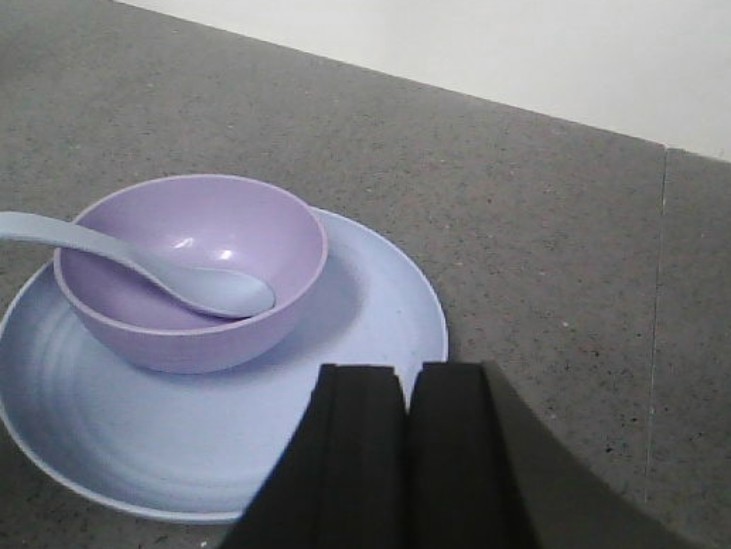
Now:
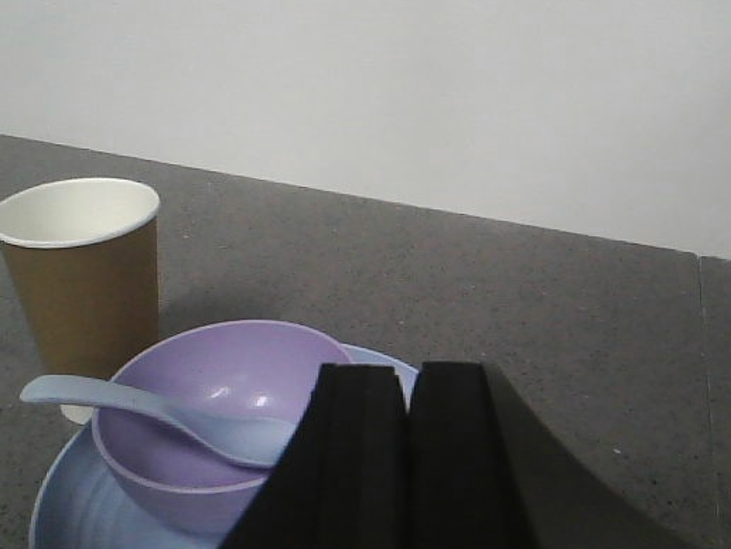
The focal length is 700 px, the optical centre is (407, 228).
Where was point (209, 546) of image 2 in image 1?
[171, 385]
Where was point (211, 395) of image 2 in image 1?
[175, 245]
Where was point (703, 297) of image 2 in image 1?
[665, 188]
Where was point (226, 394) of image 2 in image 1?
[191, 245]
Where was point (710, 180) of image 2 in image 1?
[690, 71]
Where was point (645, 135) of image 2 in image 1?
[632, 18]
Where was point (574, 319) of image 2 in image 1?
[539, 199]
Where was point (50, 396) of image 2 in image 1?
[10, 234]
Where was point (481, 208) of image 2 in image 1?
[457, 83]
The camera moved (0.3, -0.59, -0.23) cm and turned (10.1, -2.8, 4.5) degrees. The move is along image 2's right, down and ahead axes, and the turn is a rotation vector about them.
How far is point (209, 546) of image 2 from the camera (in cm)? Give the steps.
In image 1: (171, 385)
Lens distortion: small
With the camera's turn undone = (171, 385) rotated by (-10.1, 2.8, -4.5) degrees = (214, 536)
Disparity in y = 536 - 546 = -10 px
Pixels from centre = 536 - 228 = 308 px
Depth = (focal length * move down - pixels from centre * move ahead) / disparity = (700 * (-0.59) - 308 * (-0.23)) / (-10) = (-413 - (-70.84)) / (-10) = -342.16 / (-10) = 34.2 cm
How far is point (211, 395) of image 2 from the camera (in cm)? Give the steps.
In image 1: (175, 245)
Lens distortion: small
With the camera's turn undone = (175, 245) rotated by (-10.1, 2.8, -4.5) degrees = (215, 386)
Disparity in y = 386 - 395 = -9 px, too small to triangulate
Estimated depth: about 41.6 cm
